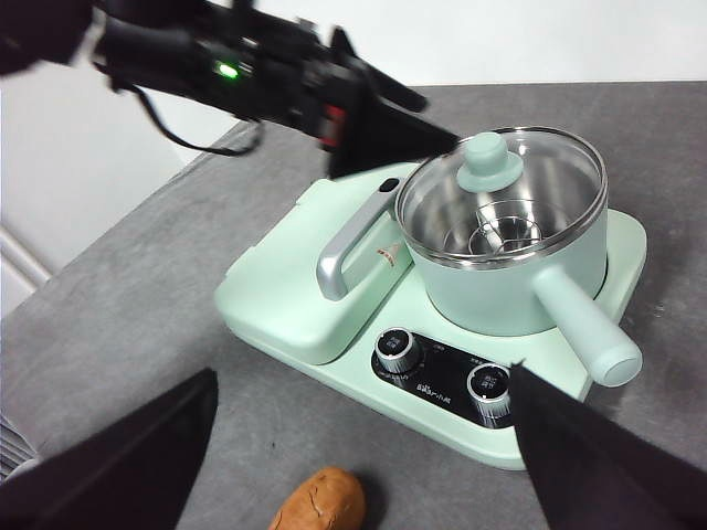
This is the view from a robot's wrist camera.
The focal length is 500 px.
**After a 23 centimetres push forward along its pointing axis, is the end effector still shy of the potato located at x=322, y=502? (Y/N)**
N

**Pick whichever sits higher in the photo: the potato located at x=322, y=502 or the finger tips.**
the finger tips

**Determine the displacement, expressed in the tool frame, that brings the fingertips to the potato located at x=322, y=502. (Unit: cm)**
left 3.0 centimetres, down 22.1 centimetres and forward 17.1 centimetres

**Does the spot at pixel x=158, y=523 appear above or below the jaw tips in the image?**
below

